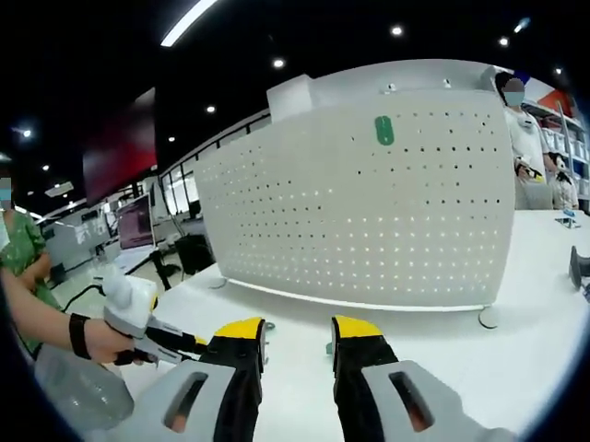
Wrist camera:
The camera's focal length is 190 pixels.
**closer one? the surface at [276, 360] / the surface at [215, 222]**
The surface at [276, 360].

**Tell me which of the surface at [303, 74] and the surface at [290, 208] sits nearer to the lens.**
The surface at [290, 208].

**Work out how far the surface at [180, 180] is from the camera's viewpoint. Measure in m.**
4.953m.

